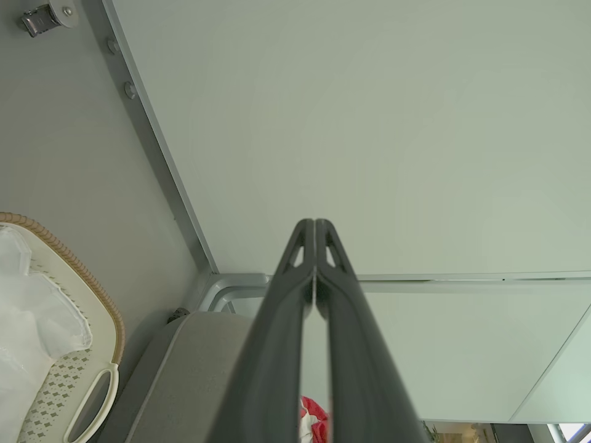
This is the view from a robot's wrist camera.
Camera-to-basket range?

17.8 inches

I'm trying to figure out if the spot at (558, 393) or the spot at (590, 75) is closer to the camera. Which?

the spot at (590, 75)

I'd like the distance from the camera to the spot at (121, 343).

18.8 inches

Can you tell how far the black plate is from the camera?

no black plate in this image

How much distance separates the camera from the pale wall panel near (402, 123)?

23.4 inches

